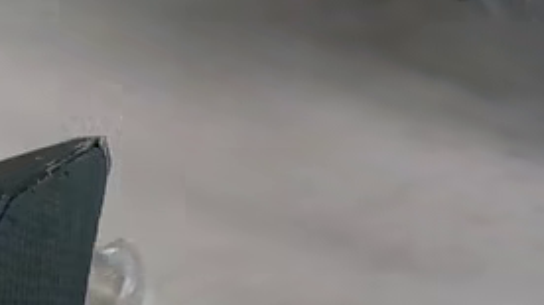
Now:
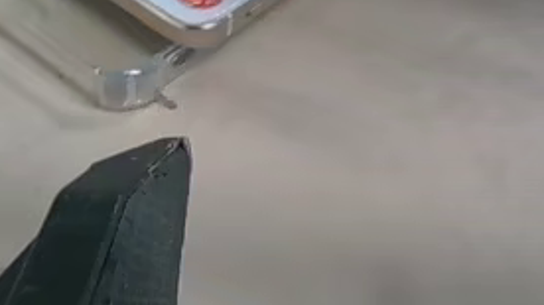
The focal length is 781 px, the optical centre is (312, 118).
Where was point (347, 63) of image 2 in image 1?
[302, 207]
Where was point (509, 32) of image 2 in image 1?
[467, 168]
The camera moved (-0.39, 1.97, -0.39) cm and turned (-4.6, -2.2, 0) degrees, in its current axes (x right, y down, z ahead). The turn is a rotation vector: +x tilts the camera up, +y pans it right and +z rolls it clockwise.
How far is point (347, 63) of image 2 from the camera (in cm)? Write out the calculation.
Same point in image 1: (302, 207)
Lens distortion: small
Without the rotation = (302, 207) rotated by (4.6, 2.2, 0) degrees = (332, 144)
Disparity in y = 144 - 63 = 81 px
Pixels from centre = 144 - 118 = 26 px
Depth = (focal length * move down - pixels from centre * move ahead) / disparity = (781 * 1.97 - 26 * (-0.39)) / 81 = (1538.57 - (-10.14)) / 81 = 1548.71 / 81 = 19.1 cm
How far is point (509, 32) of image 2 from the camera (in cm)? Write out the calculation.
Same point in image 1: (467, 168)
Lens distortion: small
Without the rotation = (467, 168) rotated by (4.6, 2.2, 0) degrees = (498, 105)
Disparity in y = 105 - 32 = 73 px
Pixels from centre = 105 - 118 = -13 px
Depth = (focal length * move down - pixels from centre * move ahead) / disparity = (781 * 1.97 - (-13) * (-0.39)) / 73 = (1538.57 - 5.07) / 73 = 1533.5 / 73 = 21.0 cm
